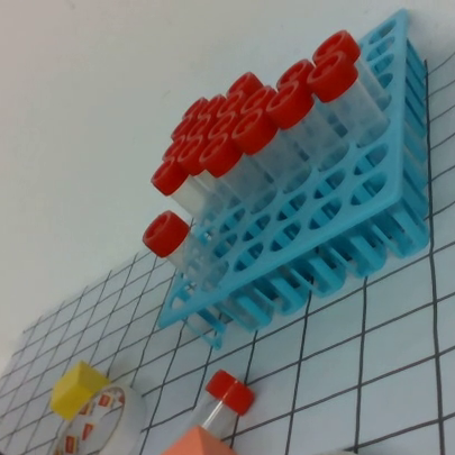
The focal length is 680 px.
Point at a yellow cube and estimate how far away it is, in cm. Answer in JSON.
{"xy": [79, 388], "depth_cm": 55.5}
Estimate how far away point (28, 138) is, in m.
0.708
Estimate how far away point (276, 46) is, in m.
0.619
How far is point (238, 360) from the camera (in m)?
0.483
